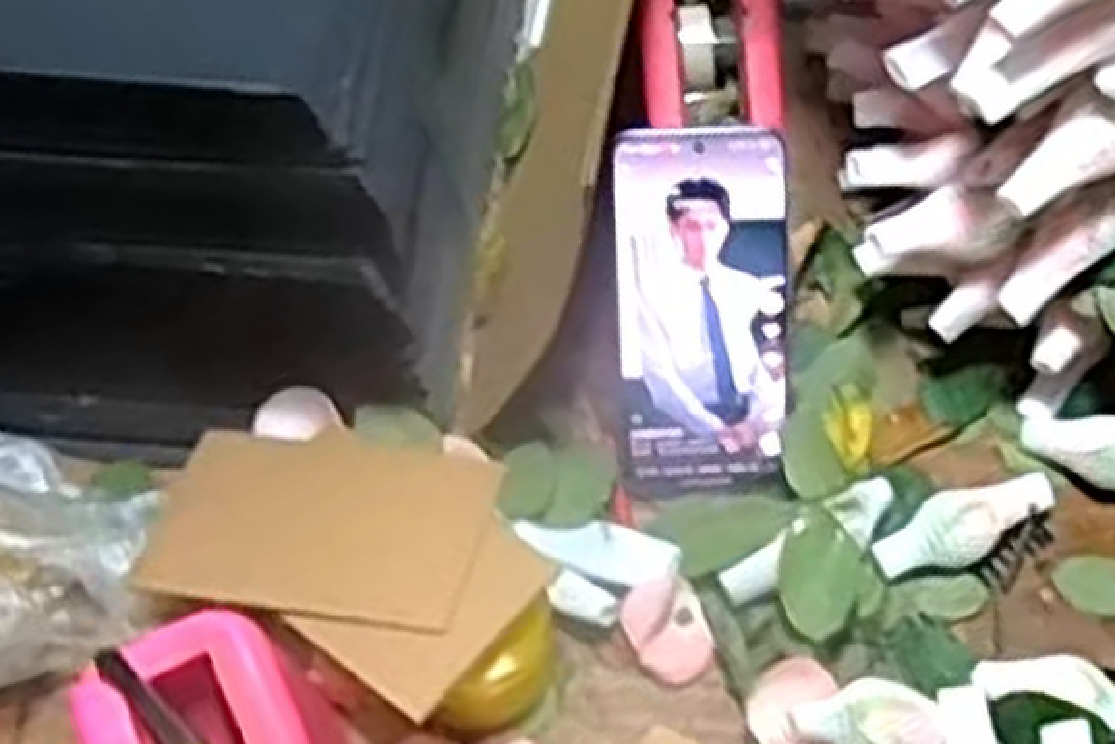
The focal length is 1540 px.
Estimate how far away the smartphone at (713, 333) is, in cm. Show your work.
Edge pixels: (697, 127), (710, 492)
Actual size across the view ~ 15.5 cm
Apparent size = sqrt((710 - 697)**2 + (492 - 127)**2) = 365 px
Distance = focal length * actual size / apparent size = 1540 * 15.5 / 365 = 65.4 cm
